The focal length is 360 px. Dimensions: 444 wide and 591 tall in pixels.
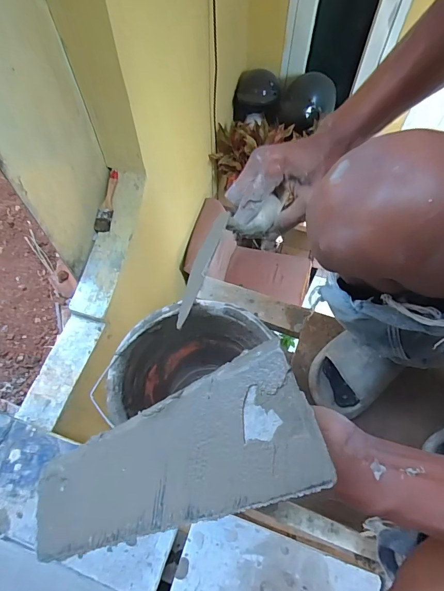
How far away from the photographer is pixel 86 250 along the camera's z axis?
44.81 inches

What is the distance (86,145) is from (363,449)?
1.072 m

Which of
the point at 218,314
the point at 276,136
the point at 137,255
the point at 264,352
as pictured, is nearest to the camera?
the point at 264,352

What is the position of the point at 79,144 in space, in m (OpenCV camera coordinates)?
(-0.407, -0.430, 1.013)

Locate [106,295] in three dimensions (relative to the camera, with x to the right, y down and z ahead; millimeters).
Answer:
(-361, 1, 1106)

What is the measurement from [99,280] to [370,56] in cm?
169.9

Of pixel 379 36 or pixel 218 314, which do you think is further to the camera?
pixel 379 36

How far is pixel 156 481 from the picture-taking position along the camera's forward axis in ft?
1.011

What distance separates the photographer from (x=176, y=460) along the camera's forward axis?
304 millimetres

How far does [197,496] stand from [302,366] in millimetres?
421

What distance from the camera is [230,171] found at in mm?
1794

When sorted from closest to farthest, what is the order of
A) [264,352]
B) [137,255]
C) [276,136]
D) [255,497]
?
[255,497] < [264,352] < [276,136] < [137,255]

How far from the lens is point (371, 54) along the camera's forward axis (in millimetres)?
1725

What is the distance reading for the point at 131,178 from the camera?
3.628 ft

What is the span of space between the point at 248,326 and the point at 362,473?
30.1 cm

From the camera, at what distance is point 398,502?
257 millimetres

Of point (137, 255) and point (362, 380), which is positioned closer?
point (362, 380)

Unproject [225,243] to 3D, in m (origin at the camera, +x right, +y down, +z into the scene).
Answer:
(0.019, -0.304, 2.064)

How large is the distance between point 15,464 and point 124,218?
73.0 centimetres

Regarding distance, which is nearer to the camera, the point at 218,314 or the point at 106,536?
the point at 106,536

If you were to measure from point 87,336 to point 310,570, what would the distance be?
82.8 cm

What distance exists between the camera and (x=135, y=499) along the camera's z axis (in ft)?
1.025

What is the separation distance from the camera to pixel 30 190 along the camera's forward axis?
0.851 meters
